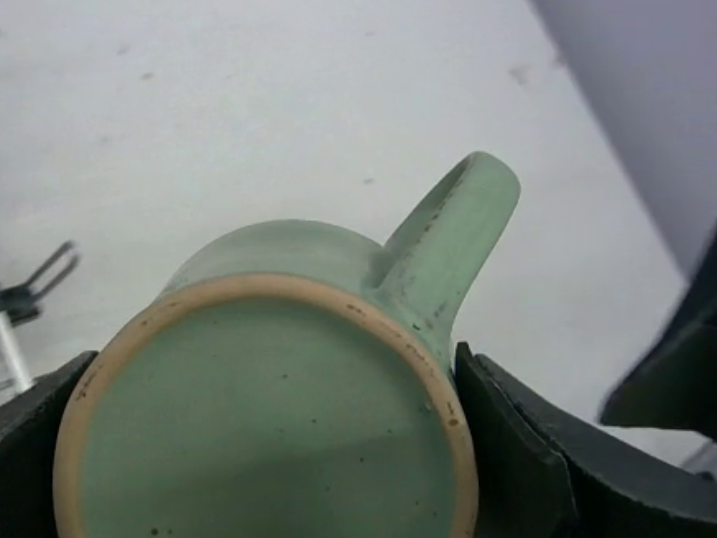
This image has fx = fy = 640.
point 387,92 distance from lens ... 62.3 cm.
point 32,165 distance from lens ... 42.0 cm.
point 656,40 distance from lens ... 76.9 cm.
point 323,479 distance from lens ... 10.5 cm.
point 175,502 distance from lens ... 10.4 cm.
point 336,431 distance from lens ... 10.5 cm.
